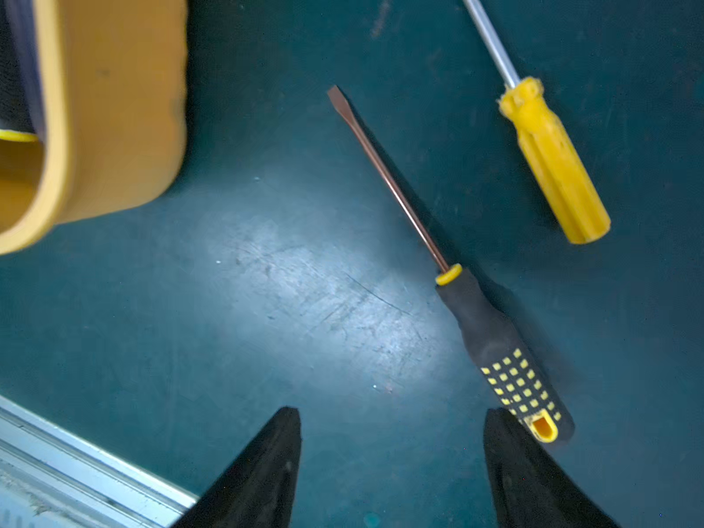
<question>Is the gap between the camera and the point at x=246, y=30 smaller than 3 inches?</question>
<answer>No.</answer>
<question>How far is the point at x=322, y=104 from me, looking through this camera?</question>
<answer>The estimated depth of the point at x=322, y=104 from the camera is 5.8 inches.</answer>
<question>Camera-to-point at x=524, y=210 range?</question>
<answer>The distance between the lens and the point at x=524, y=210 is 5.4 inches.</answer>
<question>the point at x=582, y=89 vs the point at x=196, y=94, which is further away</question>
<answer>Ranking the point at x=582, y=89 and the point at x=196, y=94 by depth, the farther comes out as the point at x=196, y=94.</answer>
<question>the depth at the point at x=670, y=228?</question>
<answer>The z-distance from the camera to the point at x=670, y=228 is 5.0 inches.</answer>
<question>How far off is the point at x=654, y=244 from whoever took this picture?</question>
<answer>Measured from the camera, the point at x=654, y=244 is 5.1 inches away.</answer>
